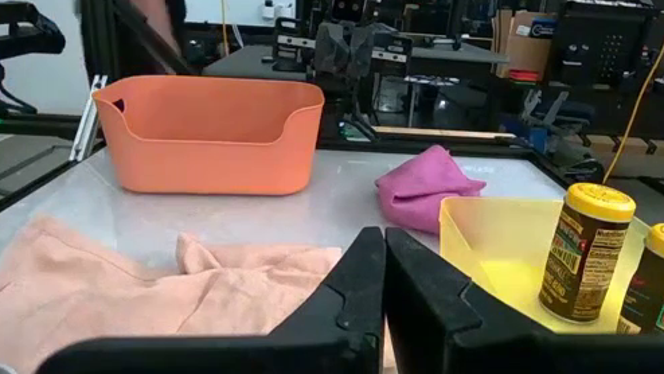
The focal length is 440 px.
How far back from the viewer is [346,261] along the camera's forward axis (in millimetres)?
85

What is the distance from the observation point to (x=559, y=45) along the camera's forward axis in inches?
83.18

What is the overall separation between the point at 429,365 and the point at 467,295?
12 mm

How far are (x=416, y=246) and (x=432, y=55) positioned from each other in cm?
106.2

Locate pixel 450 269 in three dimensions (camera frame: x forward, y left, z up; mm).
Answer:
(80, -22, -15)

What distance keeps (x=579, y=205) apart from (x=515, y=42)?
221.5 centimetres

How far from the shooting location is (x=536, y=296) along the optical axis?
0.393 meters

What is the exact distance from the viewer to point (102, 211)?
50.0cm

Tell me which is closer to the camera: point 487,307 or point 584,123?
point 487,307

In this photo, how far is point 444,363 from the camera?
6.1 cm

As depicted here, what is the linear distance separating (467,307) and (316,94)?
1.901 feet

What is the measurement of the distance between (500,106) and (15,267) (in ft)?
8.459

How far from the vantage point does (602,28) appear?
204.7 centimetres

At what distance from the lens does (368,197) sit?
57.9 centimetres

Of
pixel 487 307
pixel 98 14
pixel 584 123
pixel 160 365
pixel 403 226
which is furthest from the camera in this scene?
pixel 584 123

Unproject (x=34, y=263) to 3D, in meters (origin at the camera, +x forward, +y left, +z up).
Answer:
(0.375, 0.250, -0.064)

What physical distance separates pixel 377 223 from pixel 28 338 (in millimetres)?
340

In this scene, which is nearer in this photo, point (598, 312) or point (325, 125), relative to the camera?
point (598, 312)

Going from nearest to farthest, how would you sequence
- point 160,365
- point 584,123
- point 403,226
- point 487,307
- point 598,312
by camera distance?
point 160,365, point 487,307, point 598,312, point 403,226, point 584,123

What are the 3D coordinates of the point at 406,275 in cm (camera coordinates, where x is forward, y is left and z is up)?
(7.9, -1.4, -1.6)

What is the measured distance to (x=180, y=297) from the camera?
322 mm

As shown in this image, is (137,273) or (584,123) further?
(584,123)

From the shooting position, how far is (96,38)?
2.231 ft
